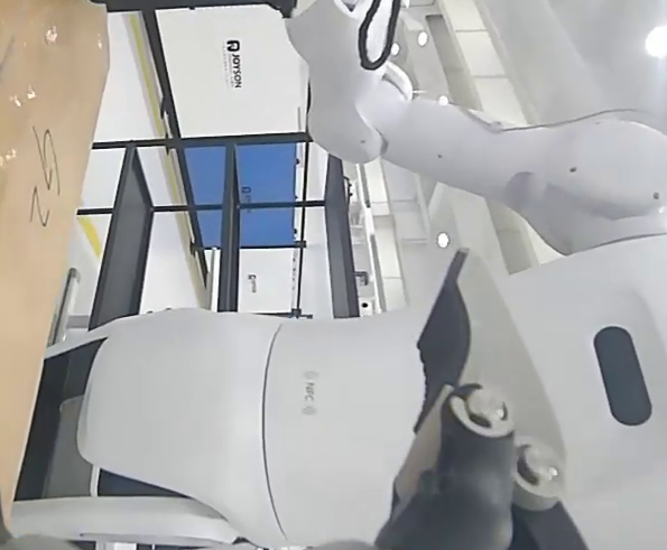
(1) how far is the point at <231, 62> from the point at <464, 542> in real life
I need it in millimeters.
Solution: About 3505 mm.
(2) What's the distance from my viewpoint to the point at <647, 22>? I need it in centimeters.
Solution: About 486.0 cm.
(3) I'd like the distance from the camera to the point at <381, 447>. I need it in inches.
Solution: About 18.3 in.
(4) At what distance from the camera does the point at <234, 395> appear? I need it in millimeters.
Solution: About 490 mm.
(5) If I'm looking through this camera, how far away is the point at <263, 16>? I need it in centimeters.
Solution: About 303.1 cm.
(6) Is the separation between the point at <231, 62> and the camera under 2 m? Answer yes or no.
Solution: No.
